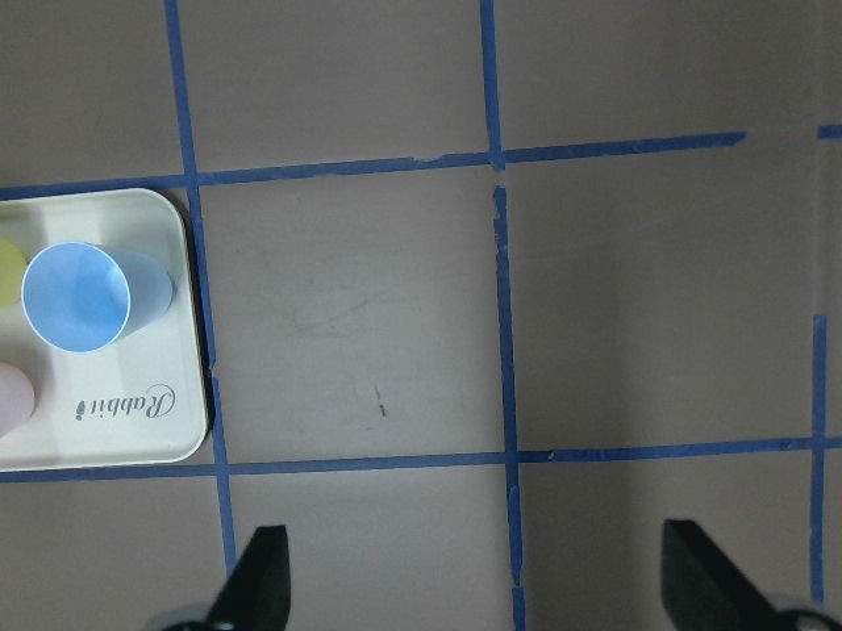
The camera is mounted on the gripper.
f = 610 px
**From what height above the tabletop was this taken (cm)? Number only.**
47.9

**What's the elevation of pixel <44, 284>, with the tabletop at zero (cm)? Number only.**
6.7

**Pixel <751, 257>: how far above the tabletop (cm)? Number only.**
0.0

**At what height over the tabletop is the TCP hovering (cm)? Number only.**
32.7

